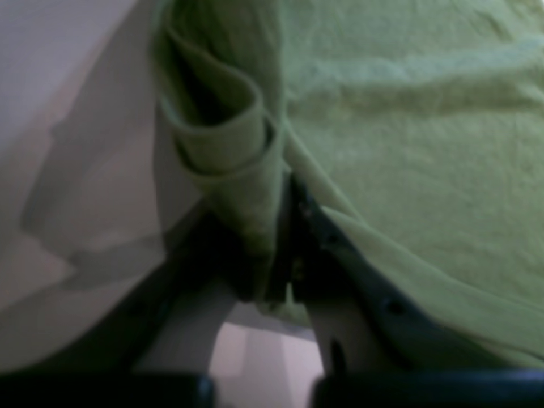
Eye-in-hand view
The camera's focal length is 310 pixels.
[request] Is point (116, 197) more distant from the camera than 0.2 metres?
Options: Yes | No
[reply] No
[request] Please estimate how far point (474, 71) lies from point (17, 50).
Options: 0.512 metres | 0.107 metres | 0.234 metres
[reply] 0.234 metres
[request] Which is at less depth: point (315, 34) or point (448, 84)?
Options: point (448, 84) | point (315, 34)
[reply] point (315, 34)
